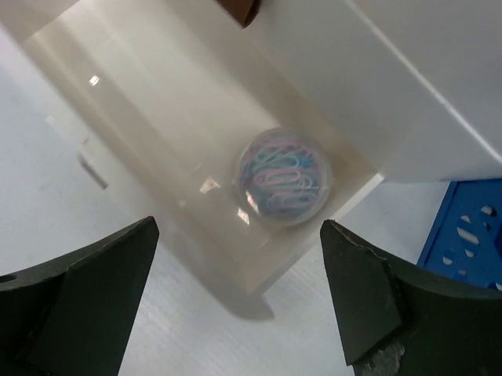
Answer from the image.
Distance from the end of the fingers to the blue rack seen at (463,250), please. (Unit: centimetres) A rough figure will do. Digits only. 18
